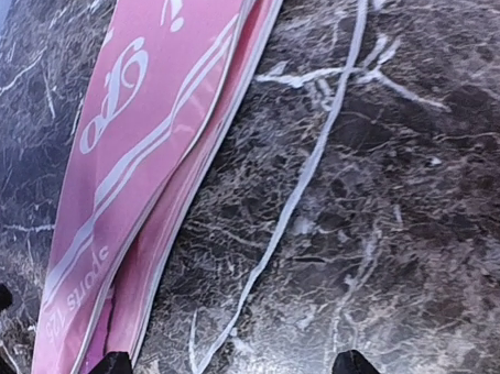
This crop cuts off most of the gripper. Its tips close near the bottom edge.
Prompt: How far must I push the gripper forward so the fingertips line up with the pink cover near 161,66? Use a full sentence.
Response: To be level with the pink cover near 161,66, the gripper must still advance 20.6 centimetres.

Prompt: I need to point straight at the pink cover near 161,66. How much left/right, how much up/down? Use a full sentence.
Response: The sideways and vertical offset from the gripper's axis to the pink cover near 161,66 is 5.1 centimetres left and 4.9 centimetres up.

